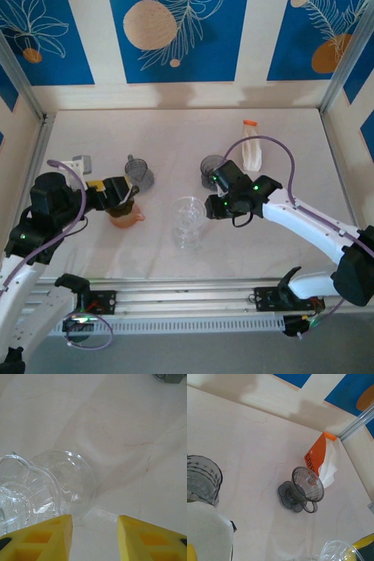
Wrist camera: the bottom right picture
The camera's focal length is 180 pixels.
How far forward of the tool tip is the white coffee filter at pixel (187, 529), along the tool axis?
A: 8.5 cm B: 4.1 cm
A

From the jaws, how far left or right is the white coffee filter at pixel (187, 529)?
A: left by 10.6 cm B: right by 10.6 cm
A

